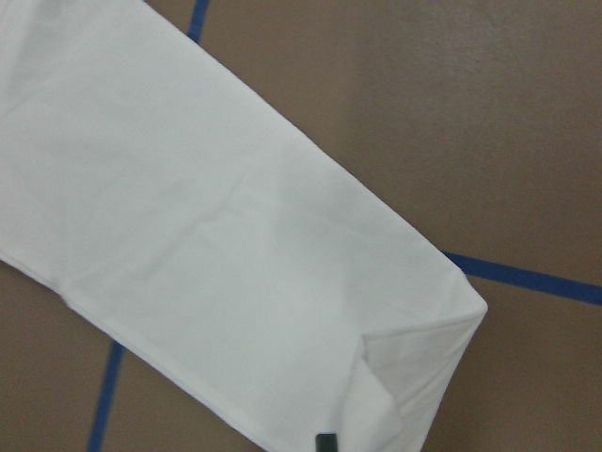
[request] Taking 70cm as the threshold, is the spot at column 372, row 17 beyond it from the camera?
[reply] No.
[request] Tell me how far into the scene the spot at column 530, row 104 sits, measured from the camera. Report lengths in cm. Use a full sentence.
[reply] From the lens, the spot at column 530, row 104 is about 25.1cm away.
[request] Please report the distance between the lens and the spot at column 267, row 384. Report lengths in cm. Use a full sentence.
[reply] From the lens, the spot at column 267, row 384 is about 26.4cm away.
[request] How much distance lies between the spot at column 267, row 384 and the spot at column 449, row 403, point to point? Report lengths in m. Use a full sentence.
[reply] The distance separating the spot at column 267, row 384 and the spot at column 449, row 403 is roughly 0.106m.
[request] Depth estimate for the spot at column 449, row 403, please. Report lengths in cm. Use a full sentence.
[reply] The spot at column 449, row 403 lies at roughly 24.6cm from the camera.
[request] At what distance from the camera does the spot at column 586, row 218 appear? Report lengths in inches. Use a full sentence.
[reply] Relative to the camera, the spot at column 586, row 218 sits at a depth of 9.4in.
